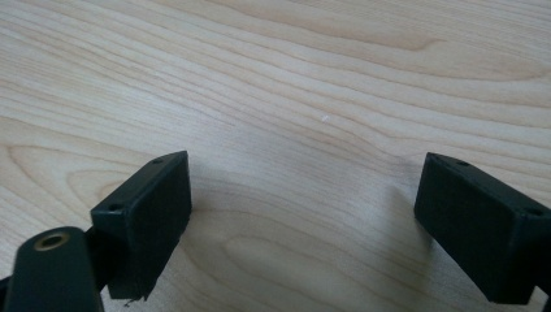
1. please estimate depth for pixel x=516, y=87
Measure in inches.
roughly 5.1 inches
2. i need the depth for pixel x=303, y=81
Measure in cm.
roughly 13.0 centimetres
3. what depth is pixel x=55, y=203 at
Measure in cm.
roughly 10.3 centimetres
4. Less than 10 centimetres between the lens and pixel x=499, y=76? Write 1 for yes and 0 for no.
0
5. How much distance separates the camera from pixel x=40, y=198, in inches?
roughly 4.1 inches
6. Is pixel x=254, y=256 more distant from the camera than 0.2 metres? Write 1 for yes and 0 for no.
0
